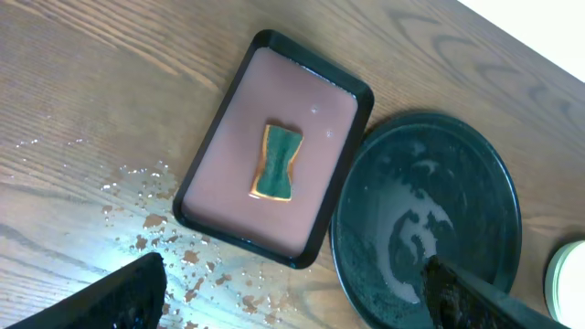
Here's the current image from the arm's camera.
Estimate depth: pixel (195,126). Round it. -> Approximately 15 inches.
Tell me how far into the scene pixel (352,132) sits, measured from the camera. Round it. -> Approximately 17 inches.
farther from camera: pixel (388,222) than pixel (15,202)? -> Yep.
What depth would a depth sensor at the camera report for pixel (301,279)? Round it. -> Approximately 16 inches.
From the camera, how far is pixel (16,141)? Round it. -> Approximately 13 inches.
